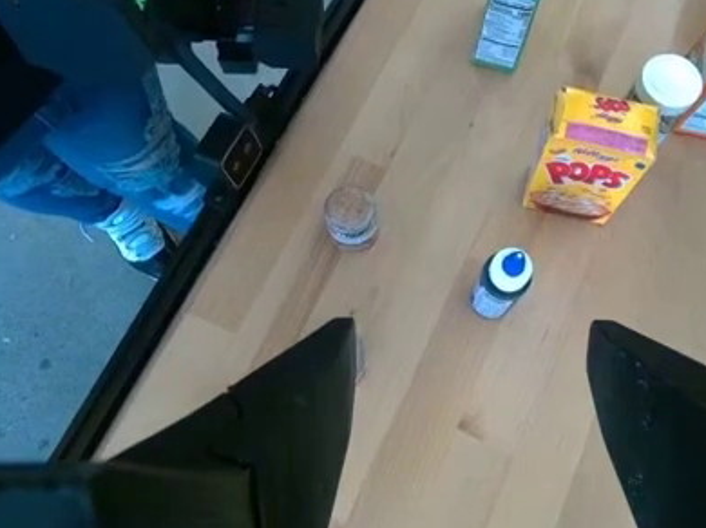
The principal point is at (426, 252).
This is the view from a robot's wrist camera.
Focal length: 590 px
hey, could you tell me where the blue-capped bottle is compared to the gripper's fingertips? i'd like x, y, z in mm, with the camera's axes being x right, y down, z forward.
42, 3, 277
